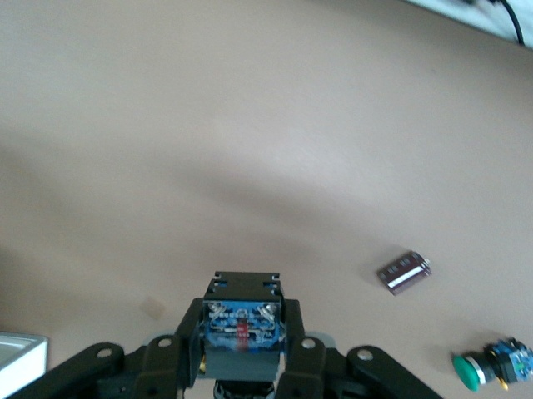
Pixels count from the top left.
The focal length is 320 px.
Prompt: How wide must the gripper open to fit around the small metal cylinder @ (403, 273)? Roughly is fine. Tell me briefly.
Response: The small metal cylinder @ (403, 273) has a width of 0.03 m.

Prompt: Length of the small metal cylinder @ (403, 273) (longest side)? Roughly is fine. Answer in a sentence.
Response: At full length, the small metal cylinder @ (403, 273) measures close to 0.06 m.

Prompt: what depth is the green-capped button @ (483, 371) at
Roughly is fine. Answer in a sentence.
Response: From the look of it, the green-capped button @ (483, 371) is 0.37 m from the camera.

